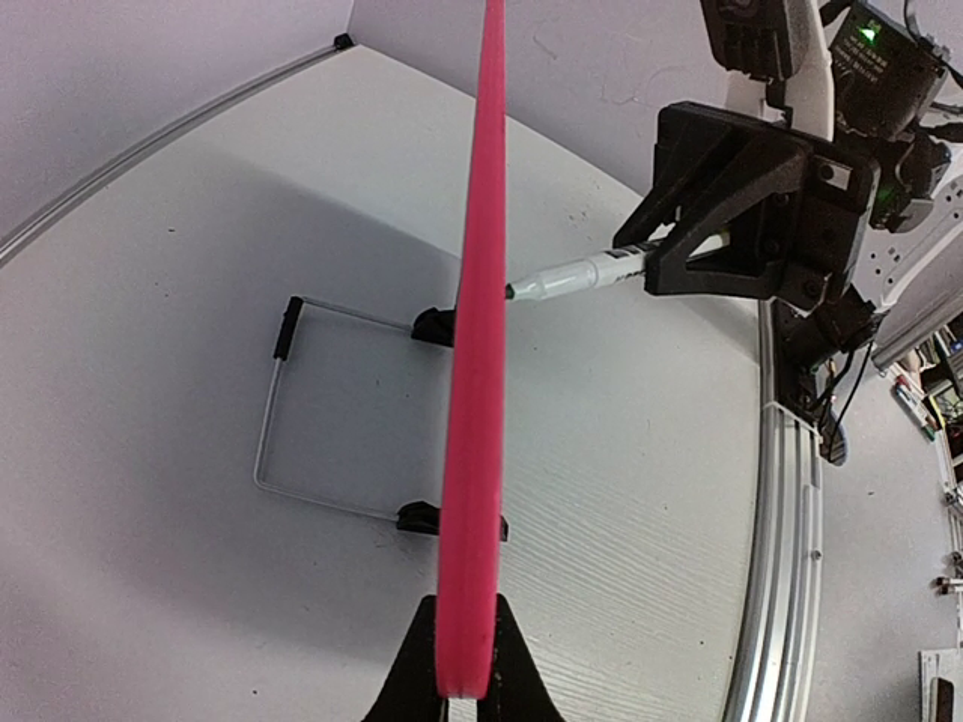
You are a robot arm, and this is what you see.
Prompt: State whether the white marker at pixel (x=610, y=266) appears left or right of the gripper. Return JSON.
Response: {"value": "right"}

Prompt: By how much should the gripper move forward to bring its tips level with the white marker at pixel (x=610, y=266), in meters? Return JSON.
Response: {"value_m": 0.082}

